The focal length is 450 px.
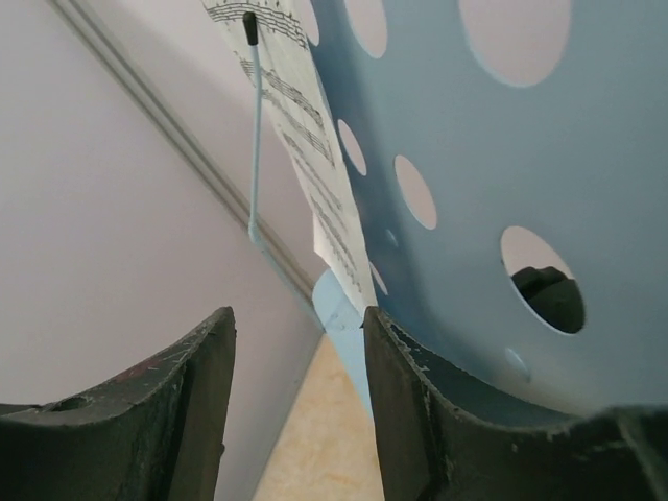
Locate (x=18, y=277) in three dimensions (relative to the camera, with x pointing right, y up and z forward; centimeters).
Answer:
(-40.4, -3.4, 55.2)

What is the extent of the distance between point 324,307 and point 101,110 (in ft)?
1.796

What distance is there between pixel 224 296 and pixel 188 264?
0.096 metres

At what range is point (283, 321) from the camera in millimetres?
935

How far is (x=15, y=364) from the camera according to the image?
540 millimetres

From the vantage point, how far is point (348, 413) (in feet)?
2.590

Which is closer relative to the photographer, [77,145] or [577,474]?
[577,474]

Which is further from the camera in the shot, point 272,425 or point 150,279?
point 272,425

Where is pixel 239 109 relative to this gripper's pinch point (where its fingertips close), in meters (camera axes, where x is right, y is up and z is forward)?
(-0.135, 0.239, 0.541)

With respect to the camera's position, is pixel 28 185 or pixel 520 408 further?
pixel 28 185

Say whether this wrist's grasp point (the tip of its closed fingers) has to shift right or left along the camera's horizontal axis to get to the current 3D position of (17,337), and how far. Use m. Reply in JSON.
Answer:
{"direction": "left", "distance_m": 0.390}

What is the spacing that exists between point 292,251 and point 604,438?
34.89 inches

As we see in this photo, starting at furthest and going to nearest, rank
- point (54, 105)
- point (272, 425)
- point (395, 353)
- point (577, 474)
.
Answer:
point (272, 425) > point (54, 105) > point (395, 353) > point (577, 474)

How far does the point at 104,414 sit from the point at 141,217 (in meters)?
0.697

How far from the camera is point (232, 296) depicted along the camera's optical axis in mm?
833

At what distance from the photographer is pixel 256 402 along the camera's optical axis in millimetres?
855

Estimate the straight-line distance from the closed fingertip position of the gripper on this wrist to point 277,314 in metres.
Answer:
0.789

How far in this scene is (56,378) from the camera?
1.897 feet

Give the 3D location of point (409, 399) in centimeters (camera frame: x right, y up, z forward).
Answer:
(1.4, -2.8, 8.6)

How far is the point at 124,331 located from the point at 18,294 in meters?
0.155

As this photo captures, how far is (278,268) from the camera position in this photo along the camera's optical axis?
3.064 ft

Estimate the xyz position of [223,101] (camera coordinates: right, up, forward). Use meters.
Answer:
(-0.170, 0.229, 0.686)

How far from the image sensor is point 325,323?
30.8cm

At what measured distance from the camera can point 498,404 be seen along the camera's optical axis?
0.075m

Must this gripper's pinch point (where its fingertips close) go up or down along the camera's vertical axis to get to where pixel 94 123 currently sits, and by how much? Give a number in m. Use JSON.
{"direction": "up", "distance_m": 0.211}

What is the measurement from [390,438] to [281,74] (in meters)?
0.154

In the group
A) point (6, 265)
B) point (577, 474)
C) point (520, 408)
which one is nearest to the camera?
point (577, 474)
